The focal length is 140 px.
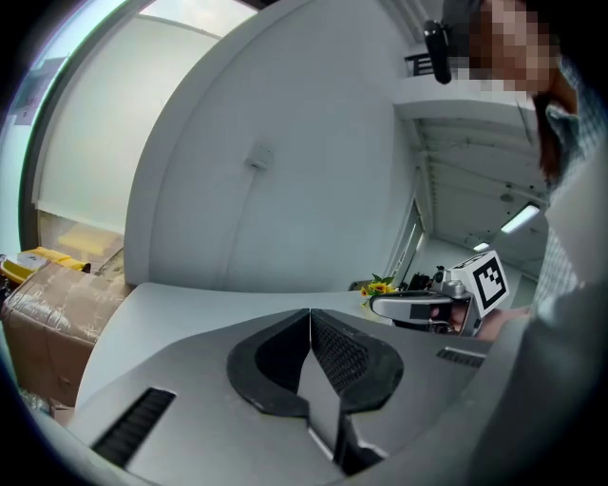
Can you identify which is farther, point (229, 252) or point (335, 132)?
point (335, 132)

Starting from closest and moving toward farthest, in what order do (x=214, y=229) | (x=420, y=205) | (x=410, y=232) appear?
(x=214, y=229), (x=420, y=205), (x=410, y=232)

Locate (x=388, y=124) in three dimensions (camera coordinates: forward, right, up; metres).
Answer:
(0.879, 0.670, 0.952)

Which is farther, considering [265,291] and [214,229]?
[265,291]

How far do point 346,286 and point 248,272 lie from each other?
0.89 m

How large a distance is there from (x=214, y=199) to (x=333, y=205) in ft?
1.91

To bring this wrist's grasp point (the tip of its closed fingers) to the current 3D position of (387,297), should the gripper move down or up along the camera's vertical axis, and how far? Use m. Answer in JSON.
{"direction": "down", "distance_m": 0.024}

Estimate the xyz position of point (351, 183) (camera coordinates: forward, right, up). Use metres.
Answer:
(0.810, 0.279, 0.349)

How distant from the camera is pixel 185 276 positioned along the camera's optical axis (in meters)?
0.42

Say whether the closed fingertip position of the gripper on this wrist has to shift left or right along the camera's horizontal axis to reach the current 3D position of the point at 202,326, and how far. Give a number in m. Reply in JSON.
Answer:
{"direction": "left", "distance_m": 0.263}

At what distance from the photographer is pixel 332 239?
86.3 centimetres

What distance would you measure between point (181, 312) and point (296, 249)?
53.0 centimetres

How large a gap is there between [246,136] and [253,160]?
3.59 inches

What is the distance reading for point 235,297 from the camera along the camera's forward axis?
45.2 centimetres

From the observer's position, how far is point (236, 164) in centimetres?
42.5

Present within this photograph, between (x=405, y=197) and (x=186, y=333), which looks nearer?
(x=186, y=333)

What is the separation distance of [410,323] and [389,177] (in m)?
1.31

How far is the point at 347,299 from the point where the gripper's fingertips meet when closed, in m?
0.72

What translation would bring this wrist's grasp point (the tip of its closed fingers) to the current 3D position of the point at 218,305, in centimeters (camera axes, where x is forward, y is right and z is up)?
(27.0, -27.8, -14.4)

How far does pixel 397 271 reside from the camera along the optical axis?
3.39m

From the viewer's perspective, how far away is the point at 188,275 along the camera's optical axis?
1.390ft

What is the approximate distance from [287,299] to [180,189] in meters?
0.55

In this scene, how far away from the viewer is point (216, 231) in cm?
45.3

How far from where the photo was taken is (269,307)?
47.4 cm

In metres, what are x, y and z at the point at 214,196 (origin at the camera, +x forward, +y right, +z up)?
(0.417, -0.303, 0.147)

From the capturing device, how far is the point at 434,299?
0.445 feet

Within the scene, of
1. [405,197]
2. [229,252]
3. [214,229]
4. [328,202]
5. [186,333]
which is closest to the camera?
[186,333]
